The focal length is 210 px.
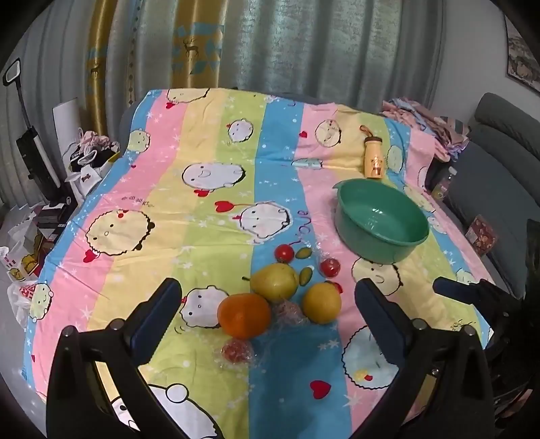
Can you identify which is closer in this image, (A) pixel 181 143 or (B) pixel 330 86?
(A) pixel 181 143

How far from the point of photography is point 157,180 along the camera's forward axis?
1.529 feet

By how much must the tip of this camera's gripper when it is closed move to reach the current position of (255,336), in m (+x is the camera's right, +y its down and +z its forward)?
(-0.017, 0.098, 0.082)

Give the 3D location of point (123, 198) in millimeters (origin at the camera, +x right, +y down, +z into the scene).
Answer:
(-344, -52, 391)

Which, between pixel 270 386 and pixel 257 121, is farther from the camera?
pixel 257 121

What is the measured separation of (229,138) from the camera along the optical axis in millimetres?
585

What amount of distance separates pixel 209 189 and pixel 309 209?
0.770ft

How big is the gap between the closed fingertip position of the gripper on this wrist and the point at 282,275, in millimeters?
133

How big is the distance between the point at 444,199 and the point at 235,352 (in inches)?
36.28

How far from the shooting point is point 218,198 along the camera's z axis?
1.456 ft

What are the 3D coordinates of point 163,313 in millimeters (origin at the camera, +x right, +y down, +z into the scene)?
(-50, 44, 81)

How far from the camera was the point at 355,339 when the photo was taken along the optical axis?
228 mm

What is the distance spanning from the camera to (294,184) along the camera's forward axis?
52.2cm

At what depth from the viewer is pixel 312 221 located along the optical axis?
421 millimetres

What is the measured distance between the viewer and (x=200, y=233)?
35.8cm

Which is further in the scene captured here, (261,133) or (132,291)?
(261,133)

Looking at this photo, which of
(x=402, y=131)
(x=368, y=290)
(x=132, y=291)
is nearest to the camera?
(x=368, y=290)

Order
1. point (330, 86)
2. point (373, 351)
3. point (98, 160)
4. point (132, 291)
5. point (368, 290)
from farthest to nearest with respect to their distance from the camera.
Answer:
point (330, 86)
point (98, 160)
point (132, 291)
point (373, 351)
point (368, 290)

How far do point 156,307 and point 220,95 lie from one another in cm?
65.3

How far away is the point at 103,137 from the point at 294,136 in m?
0.73

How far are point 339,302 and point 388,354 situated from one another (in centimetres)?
19.1

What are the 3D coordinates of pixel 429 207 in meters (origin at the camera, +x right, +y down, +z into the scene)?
(0.557, -0.046, 0.573)

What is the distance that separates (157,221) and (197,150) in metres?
0.31

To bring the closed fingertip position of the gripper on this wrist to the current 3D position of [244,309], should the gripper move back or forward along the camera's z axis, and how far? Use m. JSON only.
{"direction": "forward", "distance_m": 0.081}

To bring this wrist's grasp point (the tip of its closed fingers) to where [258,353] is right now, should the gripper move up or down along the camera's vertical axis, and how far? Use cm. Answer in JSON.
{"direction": "down", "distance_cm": 12.5}

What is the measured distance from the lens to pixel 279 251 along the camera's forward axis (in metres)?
0.33

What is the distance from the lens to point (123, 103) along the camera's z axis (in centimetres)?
70.9
